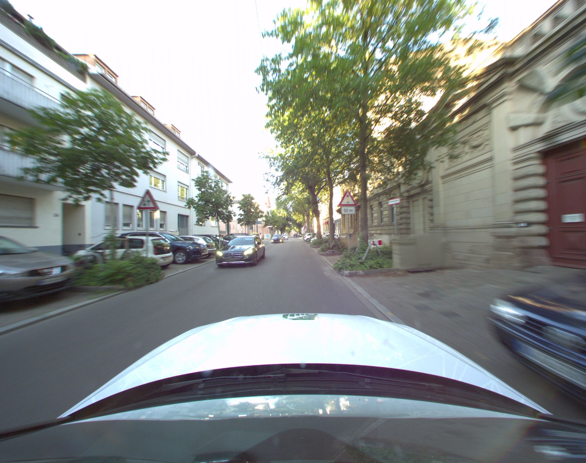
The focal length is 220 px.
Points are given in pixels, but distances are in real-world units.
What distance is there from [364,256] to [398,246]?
3.98ft

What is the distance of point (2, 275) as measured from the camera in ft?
14.3

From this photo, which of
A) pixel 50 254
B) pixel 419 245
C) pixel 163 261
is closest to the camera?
pixel 50 254

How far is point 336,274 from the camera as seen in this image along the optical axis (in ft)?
26.0

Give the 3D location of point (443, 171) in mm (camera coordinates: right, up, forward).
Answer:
(7917, 3138, 11902)

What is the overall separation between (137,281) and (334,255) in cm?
1086

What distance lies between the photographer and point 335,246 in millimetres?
15884

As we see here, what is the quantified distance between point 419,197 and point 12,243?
59.4 ft

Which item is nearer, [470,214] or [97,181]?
[97,181]

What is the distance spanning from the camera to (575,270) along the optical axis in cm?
242

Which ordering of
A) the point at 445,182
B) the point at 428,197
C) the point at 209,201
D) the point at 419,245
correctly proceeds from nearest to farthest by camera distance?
the point at 419,245 → the point at 445,182 → the point at 428,197 → the point at 209,201

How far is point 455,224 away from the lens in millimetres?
11050

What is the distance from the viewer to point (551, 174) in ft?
23.5

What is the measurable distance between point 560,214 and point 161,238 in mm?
14594

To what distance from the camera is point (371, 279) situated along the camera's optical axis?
6904mm

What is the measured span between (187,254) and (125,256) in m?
3.49

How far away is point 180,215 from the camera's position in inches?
892

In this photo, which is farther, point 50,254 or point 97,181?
point 97,181

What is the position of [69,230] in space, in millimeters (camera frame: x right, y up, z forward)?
(-12682, -18, 12192)

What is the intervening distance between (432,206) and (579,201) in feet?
20.8

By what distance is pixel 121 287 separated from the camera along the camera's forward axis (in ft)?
20.4

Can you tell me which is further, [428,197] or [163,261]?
[428,197]

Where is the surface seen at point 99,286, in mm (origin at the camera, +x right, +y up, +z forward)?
(-5452, -1531, 6054)
